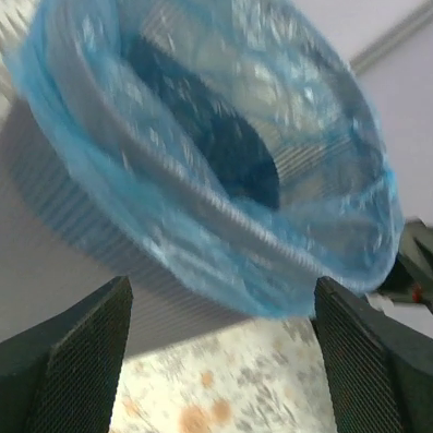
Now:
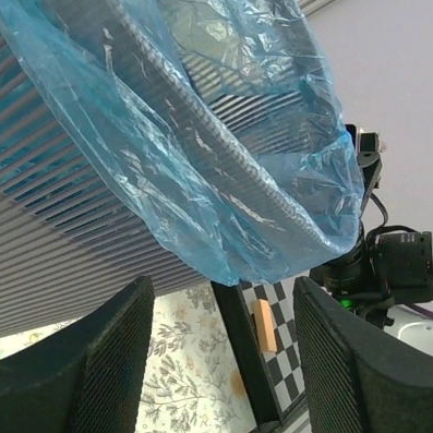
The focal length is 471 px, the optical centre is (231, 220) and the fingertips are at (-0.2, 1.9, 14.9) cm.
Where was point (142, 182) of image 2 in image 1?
[165, 245]
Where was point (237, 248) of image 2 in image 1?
[262, 288]
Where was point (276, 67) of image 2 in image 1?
[326, 118]
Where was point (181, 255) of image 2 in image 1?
[212, 298]
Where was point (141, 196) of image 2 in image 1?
[166, 255]
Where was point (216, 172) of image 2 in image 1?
[222, 233]
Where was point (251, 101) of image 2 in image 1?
[310, 151]
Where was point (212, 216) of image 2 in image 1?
[229, 265]
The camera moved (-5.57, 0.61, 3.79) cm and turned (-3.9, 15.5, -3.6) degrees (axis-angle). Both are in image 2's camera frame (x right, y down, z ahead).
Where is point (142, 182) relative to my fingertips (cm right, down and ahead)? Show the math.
Match in image 1: (165, 245)
Lens distortion: small
With the camera's turn undone = (165, 245) rotated by (3.9, -15.5, 3.6) degrees = (26, 205)
Shift in x = 26 - 142 = -116 px
Pixels from centre = 26 - 231 = -205 px
Depth = (focal length * move right - pixels from centre * move ahead) / shift = (471 * (-5.57) - (-205) * 3.79) / (-116) = (-2623.47 - (-776.95)) / (-116) = -1846.52 / (-116) = 15.9 cm
Right of the camera = (x - centre x) * depth / focal length = (142 - 231) * 15.9 / 471 = -3.0 cm
Down from the camera = (y - centre y) * depth / focal length = (182 - 220) * 15.9 / 471 = -1.3 cm
Offset = (right, down, depth) - fingertips = (-3.0, -1.3, 15.9) - (-0.2, 1.9, 14.9) = (-2.8, -3.2, 1.0) cm
Between the fingers? no
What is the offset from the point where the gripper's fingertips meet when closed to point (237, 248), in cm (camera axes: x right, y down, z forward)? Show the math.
Match in image 1: (262, 288)
Lens distortion: small
With the camera's turn undone = (262, 288) rotated by (3.9, -15.5, 3.6) degrees = (130, 254)
Shift in x = 130 - 237 = -107 px
Pixels from centre = 130 - 231 = -101 px
Depth = (focal length * move right - pixels from centre * move ahead) / shift = (471 * (-5.57) - (-101) * 3.79) / (-107) = (-2623.47 - (-382.79)) / (-107) = -2240.68 / (-107) = 20.9 cm
Right of the camera = (x - centre x) * depth / focal length = (237 - 231) * 20.9 / 471 = 0.3 cm
Down from the camera = (y - centre y) * depth / focal length = (248 - 220) * 20.9 / 471 = 1.2 cm
Offset = (right, down, depth) - fingertips = (0.3, 1.2, 20.9) - (-0.2, 1.9, 14.9) = (0.5, -0.7, 6.0) cm
Between the fingers? no
